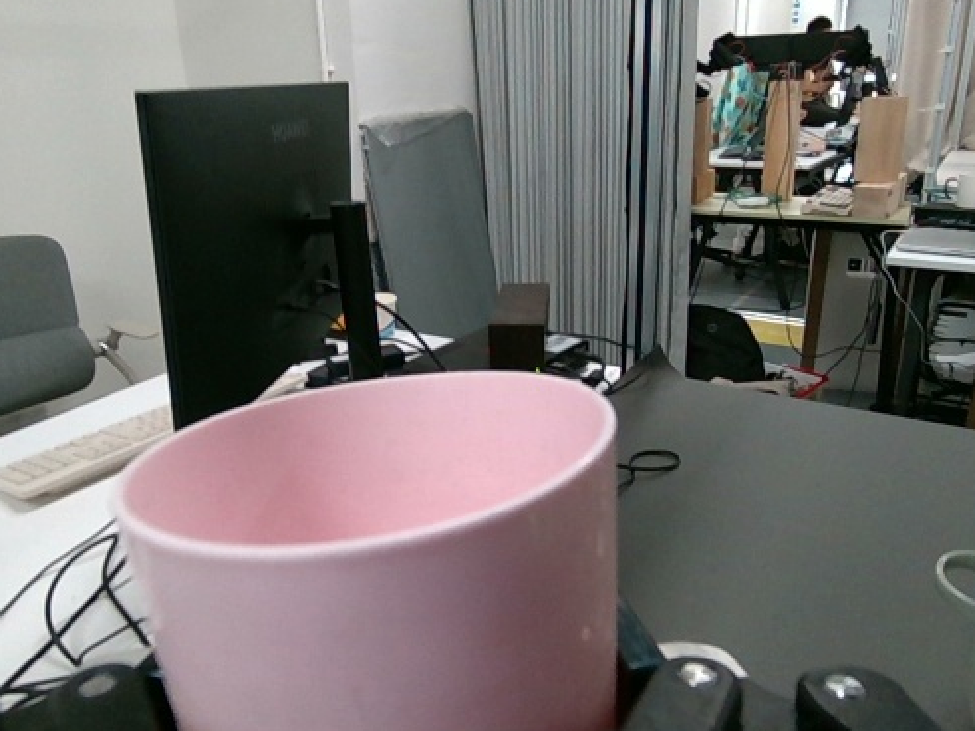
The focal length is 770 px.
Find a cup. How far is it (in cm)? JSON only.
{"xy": [374, 561], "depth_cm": 8.9}
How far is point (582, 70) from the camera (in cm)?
230.2
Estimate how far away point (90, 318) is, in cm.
230.3
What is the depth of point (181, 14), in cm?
241.4
